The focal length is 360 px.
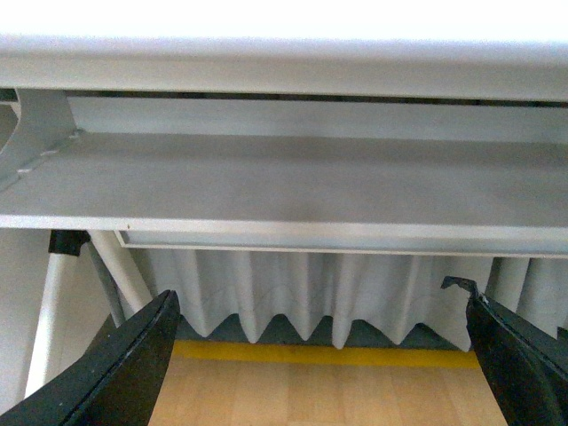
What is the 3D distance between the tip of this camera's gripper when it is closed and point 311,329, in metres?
0.783

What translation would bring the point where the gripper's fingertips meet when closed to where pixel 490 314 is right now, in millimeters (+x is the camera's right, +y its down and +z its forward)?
(42, 2, -15)

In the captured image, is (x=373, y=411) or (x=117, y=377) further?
(x=373, y=411)

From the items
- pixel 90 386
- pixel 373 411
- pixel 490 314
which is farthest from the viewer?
pixel 373 411

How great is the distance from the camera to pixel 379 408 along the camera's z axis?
76.7 centimetres

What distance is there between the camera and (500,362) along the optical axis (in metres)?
0.083

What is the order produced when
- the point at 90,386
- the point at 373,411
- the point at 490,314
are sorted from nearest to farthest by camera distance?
1. the point at 90,386
2. the point at 490,314
3. the point at 373,411

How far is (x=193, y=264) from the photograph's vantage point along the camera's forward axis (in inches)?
30.35

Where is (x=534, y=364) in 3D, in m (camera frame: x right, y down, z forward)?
(0.052, 0.031, 0.073)

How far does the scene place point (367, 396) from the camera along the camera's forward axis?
78.7 centimetres

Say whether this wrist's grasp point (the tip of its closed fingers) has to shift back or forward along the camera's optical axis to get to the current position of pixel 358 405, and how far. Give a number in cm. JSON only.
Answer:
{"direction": "forward", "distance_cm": 67.1}

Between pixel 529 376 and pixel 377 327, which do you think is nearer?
pixel 529 376

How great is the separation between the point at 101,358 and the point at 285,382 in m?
0.818

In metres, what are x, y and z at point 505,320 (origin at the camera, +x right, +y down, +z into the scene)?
(0.052, 0.024, 0.083)

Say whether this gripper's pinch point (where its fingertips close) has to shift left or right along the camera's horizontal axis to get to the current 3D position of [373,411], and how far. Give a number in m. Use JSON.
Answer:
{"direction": "right", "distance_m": 0.185}

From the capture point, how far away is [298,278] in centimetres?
77.4

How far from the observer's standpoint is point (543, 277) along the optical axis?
73.6cm

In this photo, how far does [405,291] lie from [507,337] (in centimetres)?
75.1

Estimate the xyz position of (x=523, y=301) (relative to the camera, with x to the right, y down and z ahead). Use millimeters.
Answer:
(514, 179, 753)

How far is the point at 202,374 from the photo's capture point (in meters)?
0.823

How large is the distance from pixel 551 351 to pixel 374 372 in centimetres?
84.4

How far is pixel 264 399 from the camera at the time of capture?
785mm

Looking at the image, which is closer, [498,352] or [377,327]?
[498,352]

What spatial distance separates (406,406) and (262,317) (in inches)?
14.76

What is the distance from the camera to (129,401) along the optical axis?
0.247 ft

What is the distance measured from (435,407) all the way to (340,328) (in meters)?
0.259

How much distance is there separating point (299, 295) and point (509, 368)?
0.719 m
